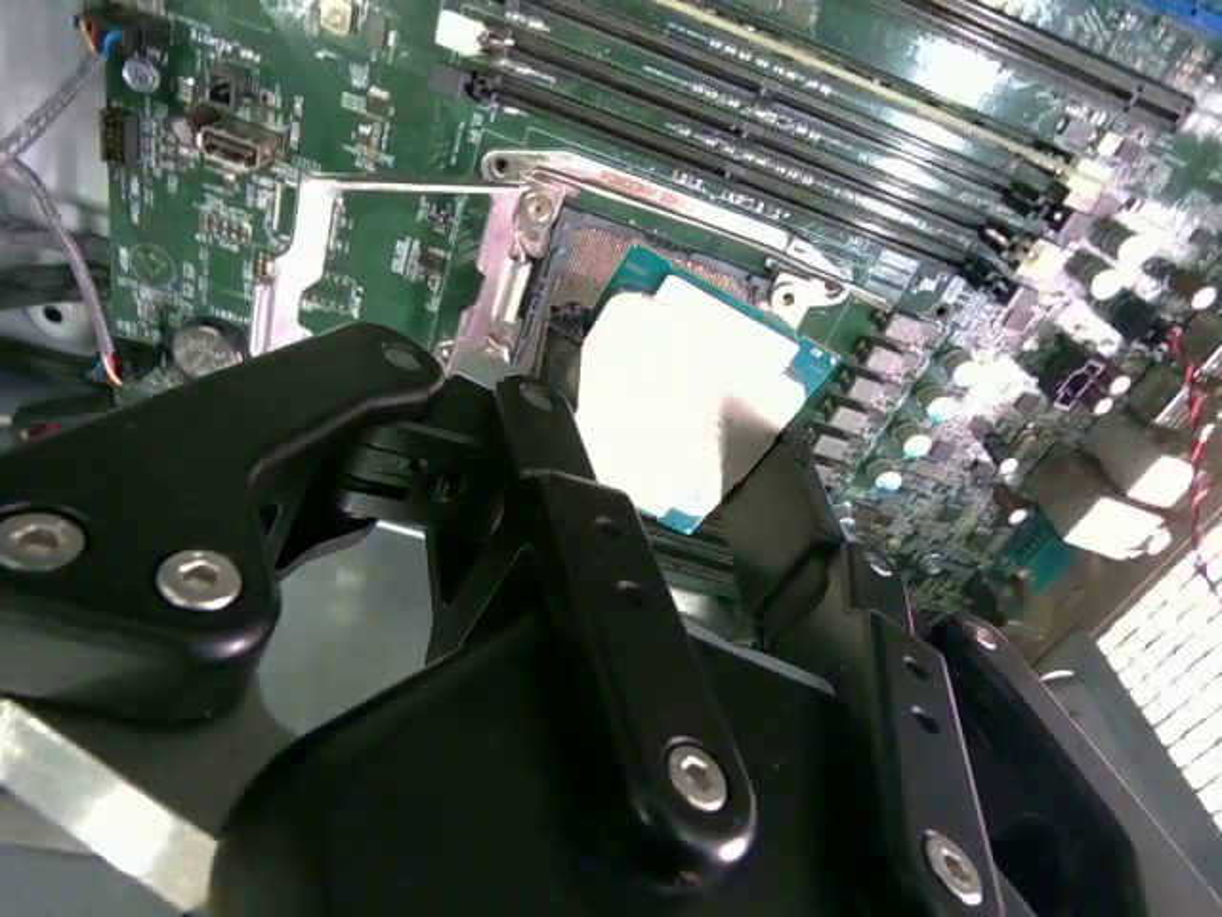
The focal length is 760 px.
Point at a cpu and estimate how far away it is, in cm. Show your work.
Location: (678, 411)
Endpoints: (580, 346), (767, 447)
Apparent size = √((767 − 580)² + (447 − 346)²) = 213 px
Real size ≈ 4.3 cm
Depth = focal length × real size / apparent size = 760 × 4.3 / 213 = 15.3 cm
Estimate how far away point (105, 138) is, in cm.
18.4
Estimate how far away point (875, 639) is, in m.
0.096
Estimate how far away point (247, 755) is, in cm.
6.2
